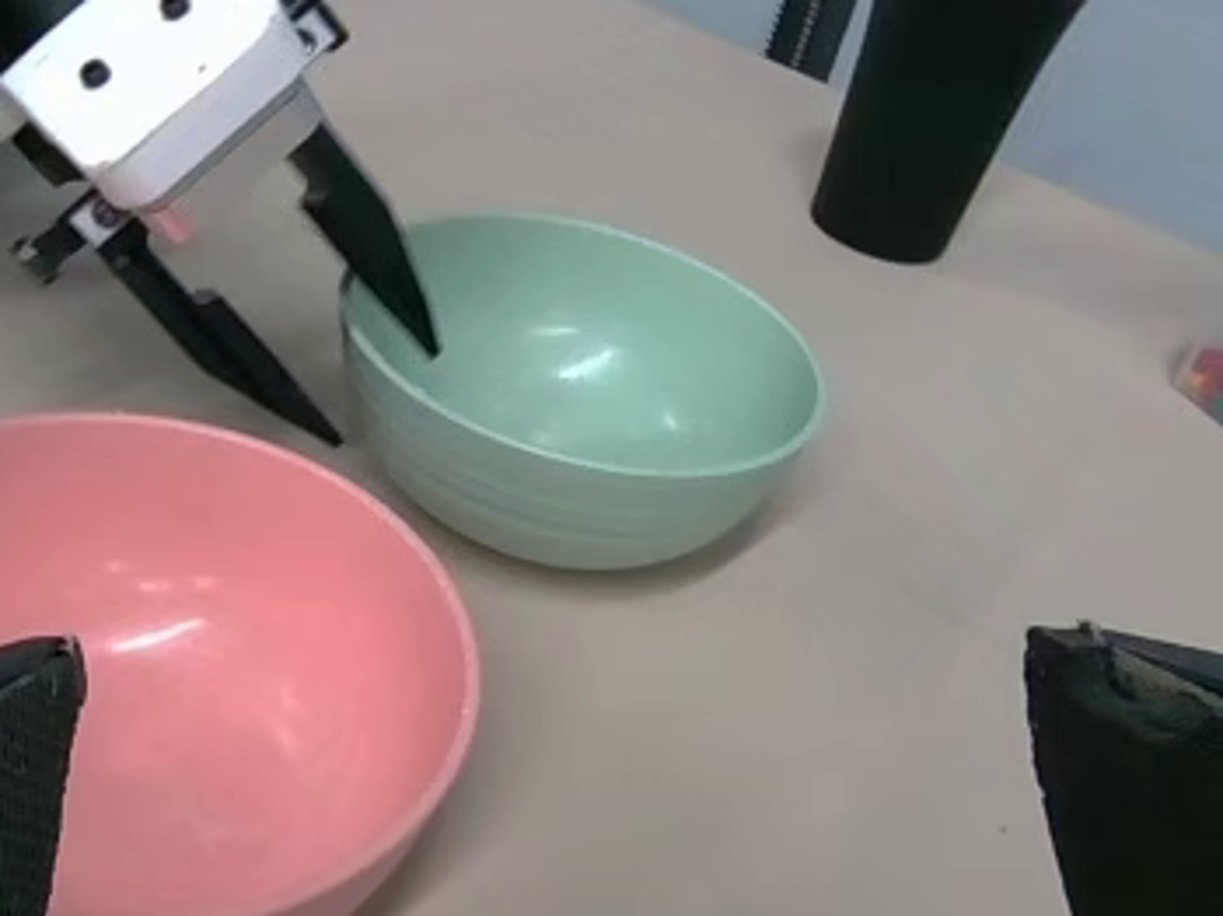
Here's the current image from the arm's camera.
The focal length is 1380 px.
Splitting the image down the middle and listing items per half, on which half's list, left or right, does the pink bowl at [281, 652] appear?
left
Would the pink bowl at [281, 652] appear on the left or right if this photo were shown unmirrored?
left
